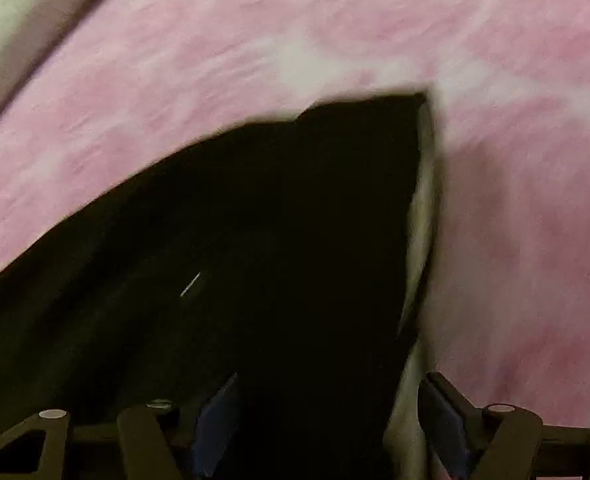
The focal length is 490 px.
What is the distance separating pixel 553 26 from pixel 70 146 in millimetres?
425

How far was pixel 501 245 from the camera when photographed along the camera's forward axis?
0.190 m

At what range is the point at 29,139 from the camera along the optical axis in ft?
1.727

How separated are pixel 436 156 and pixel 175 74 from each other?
0.863 feet

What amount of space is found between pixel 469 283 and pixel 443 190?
0.145 feet

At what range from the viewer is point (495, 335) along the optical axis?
0.175 meters

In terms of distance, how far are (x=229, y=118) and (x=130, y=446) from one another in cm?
27.9

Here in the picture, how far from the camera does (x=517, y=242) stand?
0.186 meters

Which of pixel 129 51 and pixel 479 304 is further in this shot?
pixel 129 51

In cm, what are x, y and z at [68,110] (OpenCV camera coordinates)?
(-24.8, -14.4, 49.2)

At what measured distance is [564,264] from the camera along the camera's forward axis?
17.2 centimetres

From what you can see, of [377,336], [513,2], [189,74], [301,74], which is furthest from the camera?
[189,74]

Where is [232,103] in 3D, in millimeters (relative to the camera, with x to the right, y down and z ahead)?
(-44, -95, 336)

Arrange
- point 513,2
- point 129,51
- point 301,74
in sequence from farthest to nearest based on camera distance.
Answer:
point 129,51, point 301,74, point 513,2

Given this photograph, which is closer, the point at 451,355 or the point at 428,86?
the point at 451,355

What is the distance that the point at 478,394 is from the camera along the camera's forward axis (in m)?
0.169

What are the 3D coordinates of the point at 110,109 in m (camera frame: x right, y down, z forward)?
(-0.174, -0.124, 0.435)

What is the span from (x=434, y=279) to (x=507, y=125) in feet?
0.276

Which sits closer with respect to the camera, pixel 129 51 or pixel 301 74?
pixel 301 74

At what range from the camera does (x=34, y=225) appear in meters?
0.430

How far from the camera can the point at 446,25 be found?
0.260 metres

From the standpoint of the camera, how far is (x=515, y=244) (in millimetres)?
187

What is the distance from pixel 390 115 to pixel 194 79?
0.212 meters
